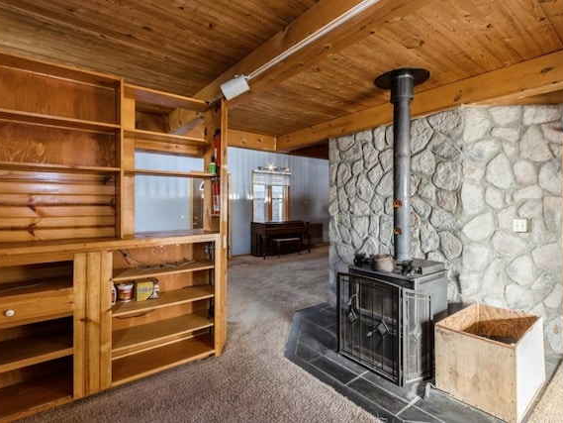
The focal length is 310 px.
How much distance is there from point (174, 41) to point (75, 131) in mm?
996

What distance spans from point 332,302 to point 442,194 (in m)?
1.83

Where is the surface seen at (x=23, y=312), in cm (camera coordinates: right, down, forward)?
(-147, 58, 180)

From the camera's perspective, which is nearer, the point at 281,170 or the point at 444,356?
the point at 444,356

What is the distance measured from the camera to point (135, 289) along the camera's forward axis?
239 centimetres

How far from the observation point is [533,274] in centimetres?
250

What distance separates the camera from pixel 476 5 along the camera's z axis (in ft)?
5.25

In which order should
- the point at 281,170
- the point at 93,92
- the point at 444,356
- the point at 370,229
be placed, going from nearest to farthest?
the point at 444,356, the point at 93,92, the point at 370,229, the point at 281,170

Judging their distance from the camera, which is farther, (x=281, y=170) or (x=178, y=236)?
(x=281, y=170)

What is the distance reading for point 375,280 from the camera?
2251 millimetres

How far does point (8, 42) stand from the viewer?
7.00 ft

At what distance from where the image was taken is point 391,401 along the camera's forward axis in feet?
6.41

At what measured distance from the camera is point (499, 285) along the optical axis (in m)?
2.61

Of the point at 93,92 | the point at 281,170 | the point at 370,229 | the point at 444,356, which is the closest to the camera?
the point at 444,356

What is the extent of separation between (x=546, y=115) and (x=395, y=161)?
129cm

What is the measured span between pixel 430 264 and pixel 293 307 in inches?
74.4

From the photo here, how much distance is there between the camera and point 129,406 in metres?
1.94

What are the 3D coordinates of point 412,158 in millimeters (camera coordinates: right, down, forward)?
(1286, -516, 3014)

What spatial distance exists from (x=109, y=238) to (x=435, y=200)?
2.76 m

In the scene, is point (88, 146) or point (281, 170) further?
point (281, 170)

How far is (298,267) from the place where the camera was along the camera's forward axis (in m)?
6.14

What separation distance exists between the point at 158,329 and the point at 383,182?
255 centimetres

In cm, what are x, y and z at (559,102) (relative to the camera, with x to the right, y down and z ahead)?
(219, -86, 239)
